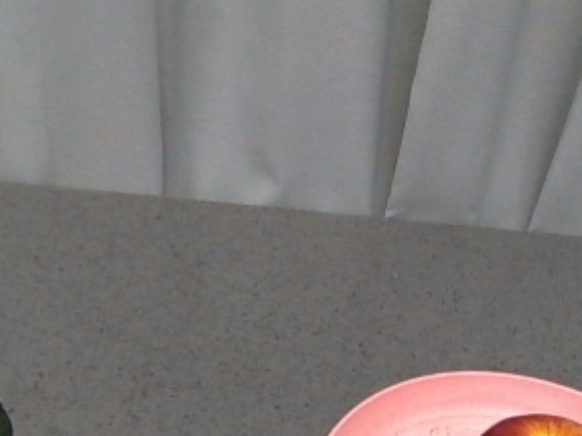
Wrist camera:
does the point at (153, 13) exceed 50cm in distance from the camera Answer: yep
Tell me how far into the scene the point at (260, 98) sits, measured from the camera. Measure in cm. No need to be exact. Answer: approx. 69cm
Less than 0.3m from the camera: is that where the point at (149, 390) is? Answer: nope
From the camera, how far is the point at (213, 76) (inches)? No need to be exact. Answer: approx. 27in
